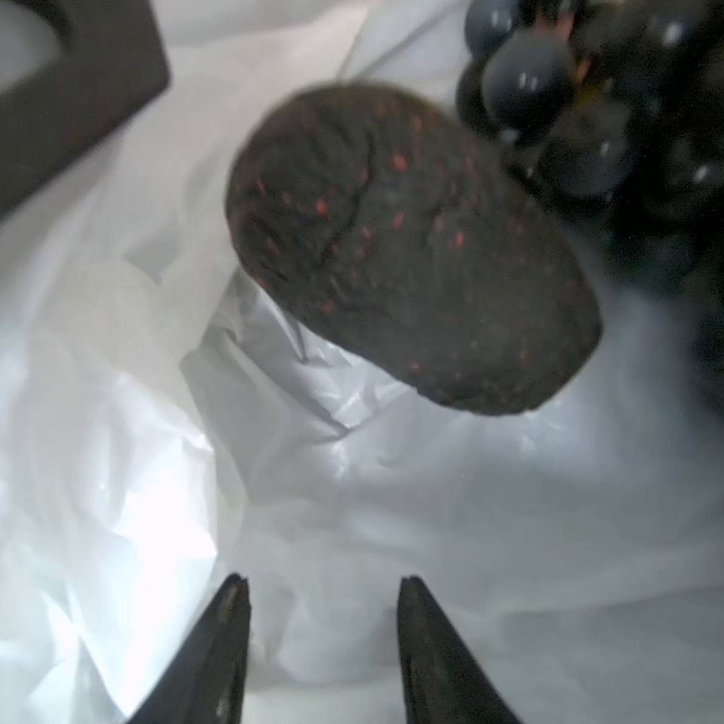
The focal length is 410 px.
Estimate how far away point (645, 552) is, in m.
0.10
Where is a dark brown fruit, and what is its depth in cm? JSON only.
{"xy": [410, 251], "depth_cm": 7.0}
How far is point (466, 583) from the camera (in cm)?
11.4
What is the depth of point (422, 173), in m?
0.07
